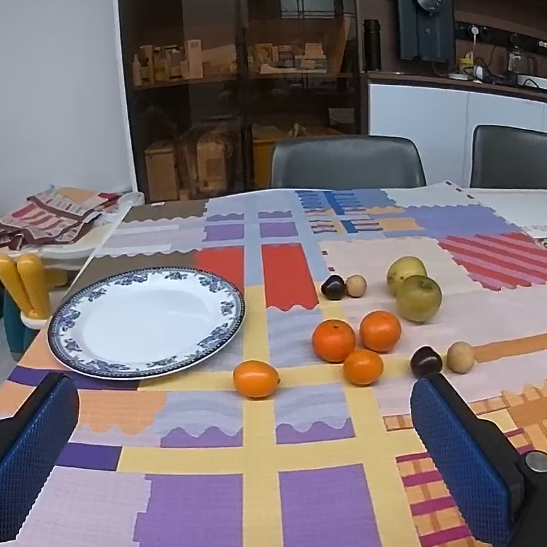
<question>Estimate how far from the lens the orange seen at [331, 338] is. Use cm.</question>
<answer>around 35.2 cm</answer>
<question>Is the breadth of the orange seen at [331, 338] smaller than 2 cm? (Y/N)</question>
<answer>N</answer>
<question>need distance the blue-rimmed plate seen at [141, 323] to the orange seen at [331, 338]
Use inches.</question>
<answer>around 8.2 in</answer>
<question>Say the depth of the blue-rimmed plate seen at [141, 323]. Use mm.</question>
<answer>around 433 mm</answer>
